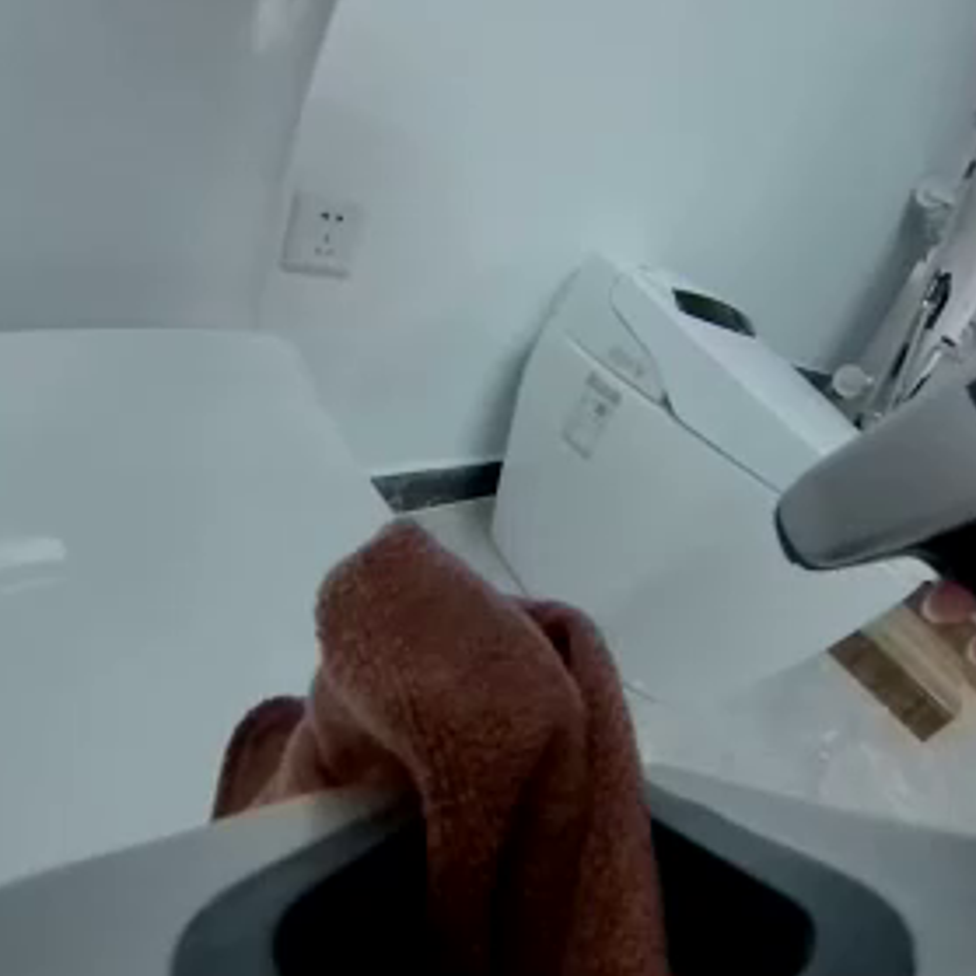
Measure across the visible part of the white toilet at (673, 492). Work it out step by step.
Actual size ~ 59.3 cm
Edge pixels: (532, 350), (826, 645)
Size in the image = sqrt((826 - 532)**2 + (645 - 350)**2) = 416 px
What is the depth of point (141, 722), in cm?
13.6
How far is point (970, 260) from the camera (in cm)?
164.6
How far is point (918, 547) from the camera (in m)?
0.109
